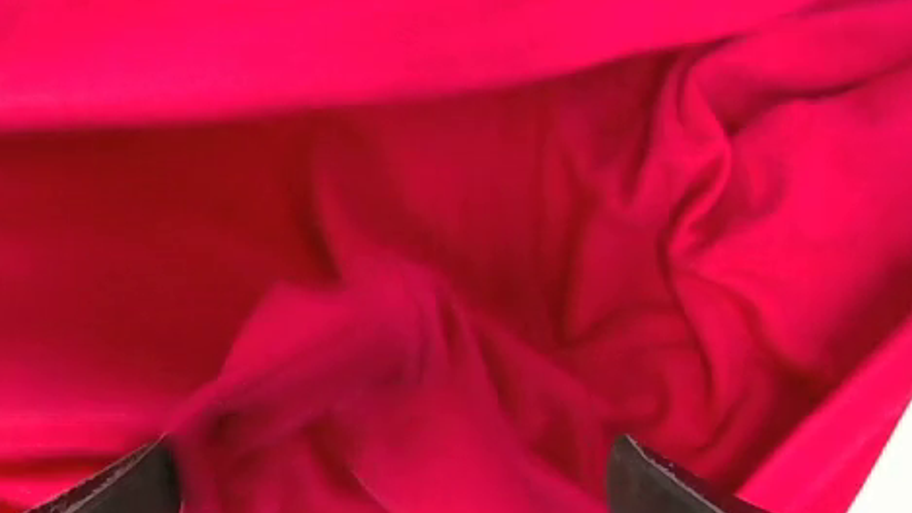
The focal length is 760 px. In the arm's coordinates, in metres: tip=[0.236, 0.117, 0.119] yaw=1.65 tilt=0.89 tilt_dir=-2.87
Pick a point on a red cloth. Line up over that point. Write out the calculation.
Red cloth: pixel (389, 197)
Spot straight below the gripper: (443, 432)
Offset right in the picture ≈ -0.016 m
Offset up in the picture ≈ 0.066 m
Picture right, in the arm's axes = (cos(yaw), sin(yaw)) = (cos(1.65), sin(1.65)) = (-0.079, 0.997)
Picture up, in the arm's axes = (-sin(yaw), cos(yaw)) = (-0.997, -0.079)
Move = offset right × picture right + offset up × picture up = -0.016 × (-0.079, 0.997) + 0.066 × (-0.997, -0.079) = (-0.065, -0.021) m
Goal = tip + move = (0.236, 0.117) + (-0.065, -0.021) = (0.171, 0.096) m
Length of the move = √((-0.065)² + (-0.021)²) = 0.068 m
Lined up already (within 0.02 m)? 0.068 ≥ 0.02, so no
